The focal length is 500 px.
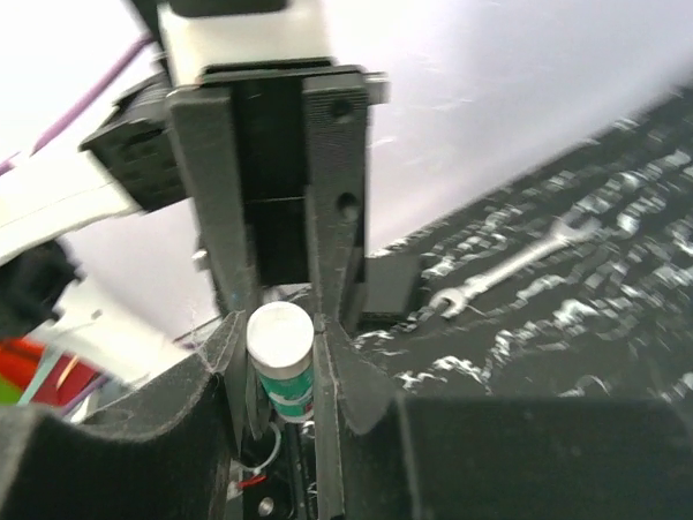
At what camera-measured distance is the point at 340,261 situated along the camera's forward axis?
0.18m

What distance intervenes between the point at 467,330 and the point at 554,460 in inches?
24.11

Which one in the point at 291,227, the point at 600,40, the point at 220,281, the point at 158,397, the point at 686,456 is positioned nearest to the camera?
the point at 686,456

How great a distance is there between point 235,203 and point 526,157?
2.284 feet

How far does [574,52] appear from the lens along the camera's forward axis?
28.45 inches

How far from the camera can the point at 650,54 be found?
74.9 centimetres

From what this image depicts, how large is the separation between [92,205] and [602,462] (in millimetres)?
354

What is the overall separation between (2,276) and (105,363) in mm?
134

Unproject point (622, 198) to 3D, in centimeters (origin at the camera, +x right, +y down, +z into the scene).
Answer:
(34.1, -7.6, 64.9)

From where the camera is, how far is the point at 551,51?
28.11 inches

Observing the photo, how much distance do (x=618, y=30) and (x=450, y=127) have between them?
0.26 metres

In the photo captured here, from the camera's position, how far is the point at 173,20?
17.2 cm

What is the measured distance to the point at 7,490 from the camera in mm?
38

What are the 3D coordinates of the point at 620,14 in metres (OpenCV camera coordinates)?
(0.369, -0.332, 0.704)

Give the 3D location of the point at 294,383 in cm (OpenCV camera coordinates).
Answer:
(-1.6, 3.6, 14.6)

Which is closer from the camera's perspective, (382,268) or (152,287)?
(382,268)

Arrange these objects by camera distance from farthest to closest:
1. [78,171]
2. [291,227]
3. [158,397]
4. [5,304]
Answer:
1. [5,304]
2. [78,171]
3. [291,227]
4. [158,397]

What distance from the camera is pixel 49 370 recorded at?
3.211ft

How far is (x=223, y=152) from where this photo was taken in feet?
0.57

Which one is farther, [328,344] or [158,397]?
[328,344]

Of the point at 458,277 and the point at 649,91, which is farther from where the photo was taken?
the point at 649,91

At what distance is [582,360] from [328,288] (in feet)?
1.45

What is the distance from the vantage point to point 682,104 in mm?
713
